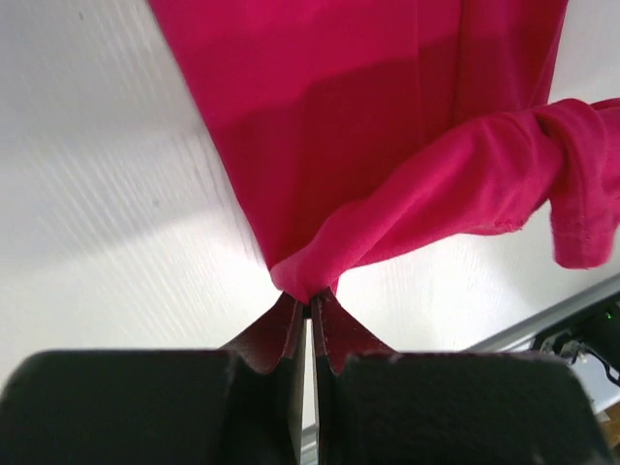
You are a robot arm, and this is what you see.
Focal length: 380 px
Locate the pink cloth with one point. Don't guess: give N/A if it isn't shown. (387, 116)
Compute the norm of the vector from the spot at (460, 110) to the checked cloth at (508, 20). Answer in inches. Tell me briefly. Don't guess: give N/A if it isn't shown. N/A
